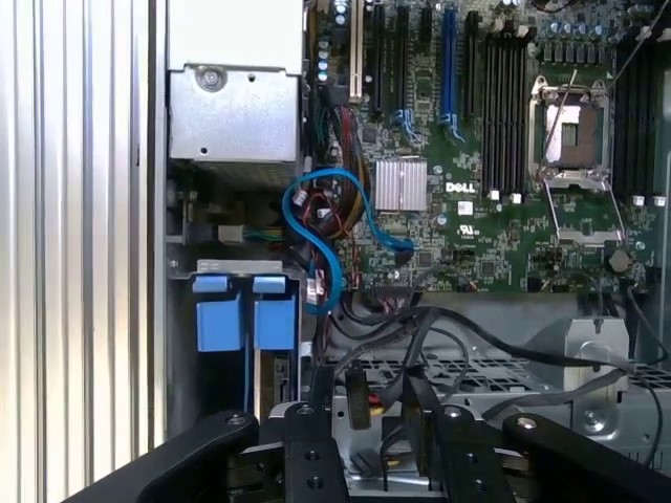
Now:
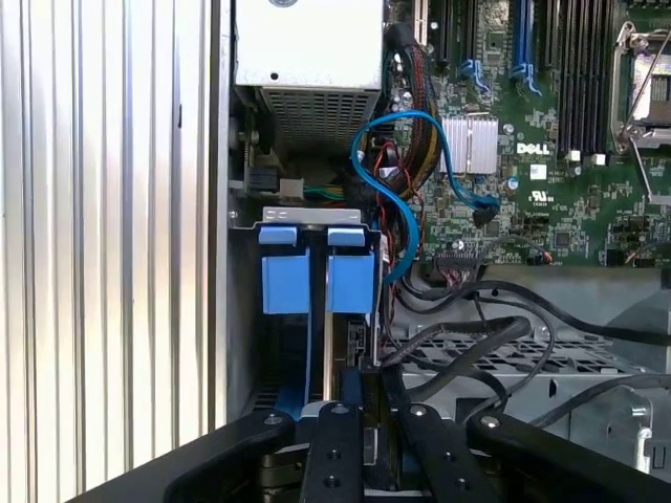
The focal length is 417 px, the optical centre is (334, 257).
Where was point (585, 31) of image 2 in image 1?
[503, 84]
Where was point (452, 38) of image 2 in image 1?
[386, 89]
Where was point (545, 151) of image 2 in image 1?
[471, 189]
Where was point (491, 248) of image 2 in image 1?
[424, 277]
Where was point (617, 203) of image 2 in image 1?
[535, 236]
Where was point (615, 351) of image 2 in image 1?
[530, 369]
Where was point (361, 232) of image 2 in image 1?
[282, 280]
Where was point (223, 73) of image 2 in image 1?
[158, 149]
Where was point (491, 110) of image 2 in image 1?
[421, 153]
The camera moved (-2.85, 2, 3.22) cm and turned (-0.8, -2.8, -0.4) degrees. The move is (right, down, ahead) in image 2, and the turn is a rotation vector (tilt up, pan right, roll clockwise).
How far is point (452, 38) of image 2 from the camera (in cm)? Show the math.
Match in image 1: (386, 89)
Lens distortion: small
Corrected for the turn = (386, 89) rotated by (0.8, 2.8, 0.4) degrees = (408, 81)
Shift in x = 408 − 452 = -44 px
Pixels from centre = 408 − 334 = 74 px
Depth = (focal length × move right − pixels from centre × move ahead) ÷ shift = (417 × (-2.85) − 74 × 3.22) ÷ (-44) = (-1188.45 − 238.28) ÷ (-44) = -1426.73 ÷ (-44) = 32.4 cm
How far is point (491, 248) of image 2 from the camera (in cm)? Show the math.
Match in image 1: (424, 277)
Lens distortion: small
Corrected for the turn = (424, 277) rotated by (0.8, 2.8, 0.4) degrees = (445, 272)
Shift in x = 445 − 491 = -46 px
Pixels from centre = 445 − 334 = 111 px
Depth = (focal length × move right − pixels from centre × move ahead) ÷ shift = (417 × (-2.85) − 111 × 3.22) ÷ (-46) = (-1188.45 − 357.42) ÷ (-46) = -1545.87 ÷ (-46) = 33.6 cm
